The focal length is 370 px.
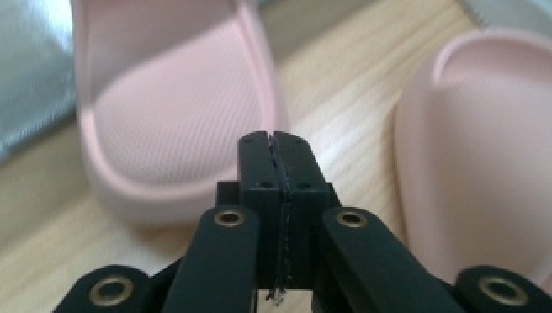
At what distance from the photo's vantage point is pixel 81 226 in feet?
0.528

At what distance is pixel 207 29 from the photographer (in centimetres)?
17.6

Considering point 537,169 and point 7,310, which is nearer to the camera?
point 537,169

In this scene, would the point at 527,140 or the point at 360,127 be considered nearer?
the point at 527,140

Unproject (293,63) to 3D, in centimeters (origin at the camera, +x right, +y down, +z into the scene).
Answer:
(1.0, -5.5, 21.9)

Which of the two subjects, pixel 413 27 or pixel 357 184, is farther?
pixel 413 27

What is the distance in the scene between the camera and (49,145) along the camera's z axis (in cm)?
17.8

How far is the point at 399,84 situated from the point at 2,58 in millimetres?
229

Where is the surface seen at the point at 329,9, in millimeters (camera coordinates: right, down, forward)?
(34, -95, 243)

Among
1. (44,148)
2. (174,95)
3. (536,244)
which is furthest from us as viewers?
(44,148)

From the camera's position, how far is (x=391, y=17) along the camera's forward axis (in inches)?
9.65

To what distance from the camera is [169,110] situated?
0.487 ft

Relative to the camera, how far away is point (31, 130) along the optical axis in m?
0.174

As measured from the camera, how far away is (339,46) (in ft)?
0.751

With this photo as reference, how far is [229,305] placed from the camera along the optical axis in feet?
0.173

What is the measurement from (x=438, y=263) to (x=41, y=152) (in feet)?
0.621

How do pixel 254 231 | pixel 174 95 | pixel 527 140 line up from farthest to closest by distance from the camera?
1. pixel 174 95
2. pixel 527 140
3. pixel 254 231

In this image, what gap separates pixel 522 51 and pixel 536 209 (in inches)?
4.25

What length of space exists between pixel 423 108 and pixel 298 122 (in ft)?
0.201

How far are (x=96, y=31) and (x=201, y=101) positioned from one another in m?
0.068

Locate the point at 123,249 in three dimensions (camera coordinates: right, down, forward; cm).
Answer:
(-6.9, 4.2, 15.8)

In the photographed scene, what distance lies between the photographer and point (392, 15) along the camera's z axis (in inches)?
9.68

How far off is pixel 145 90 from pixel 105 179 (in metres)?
0.044
